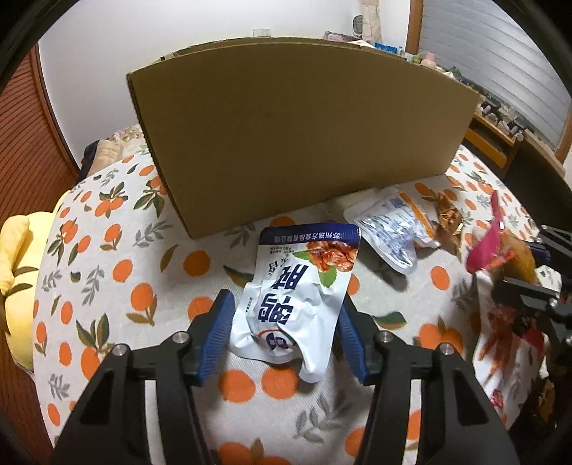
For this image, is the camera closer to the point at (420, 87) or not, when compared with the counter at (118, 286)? yep
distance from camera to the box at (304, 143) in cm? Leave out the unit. 12.1
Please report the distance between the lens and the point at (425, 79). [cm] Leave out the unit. 9.9
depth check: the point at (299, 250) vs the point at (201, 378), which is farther point at (299, 250)
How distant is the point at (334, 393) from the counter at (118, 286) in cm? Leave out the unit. 16.1
